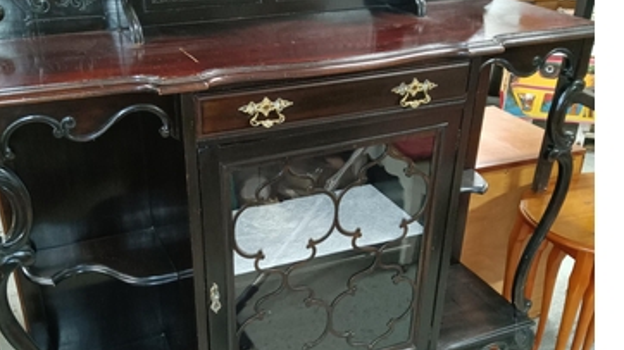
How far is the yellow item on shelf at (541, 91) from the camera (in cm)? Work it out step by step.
Edges: (501, 87), (594, 87)
Real span ~ 38.5 cm
Apparent span = 594 - 501 = 93 px
Focal length ~ 630 px
Distance = focal length * real span / apparent span = 630 * 38.5 / 93 = 260.8 cm
